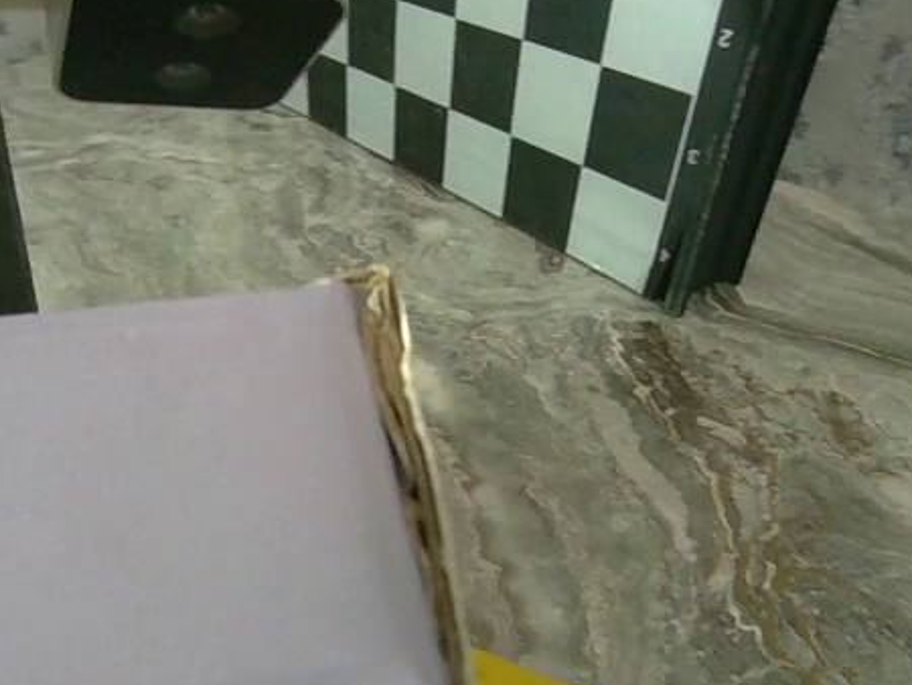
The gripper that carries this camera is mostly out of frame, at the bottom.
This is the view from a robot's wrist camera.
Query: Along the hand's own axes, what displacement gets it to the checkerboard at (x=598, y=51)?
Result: 8.8 cm right, 5.6 cm up, 24.4 cm forward
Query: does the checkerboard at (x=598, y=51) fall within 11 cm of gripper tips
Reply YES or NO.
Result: NO
